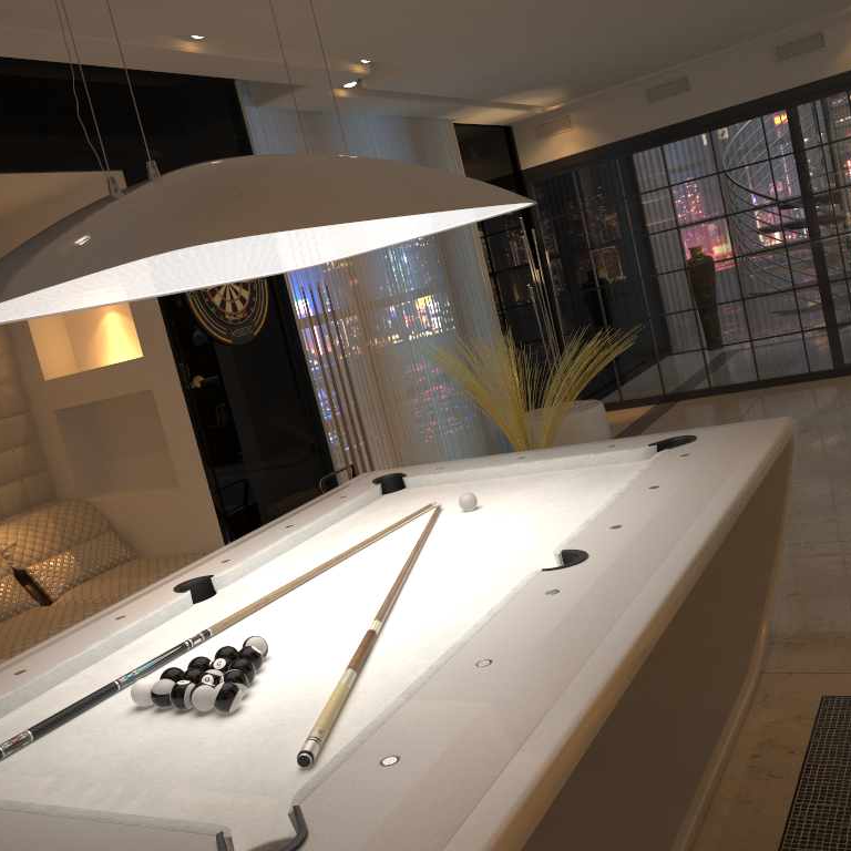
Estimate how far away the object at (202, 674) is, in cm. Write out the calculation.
Edges: (132, 699), (267, 648)
Real size: about 29.5 cm
Size in the image = sqrt((267 - 132)^2 + (699 - 648)^2) = 144 px
Focal length: about 980 px
Distance from the camera = focal length * real size / size in the image = 980 * 29.5 / 144 = 200.8 cm
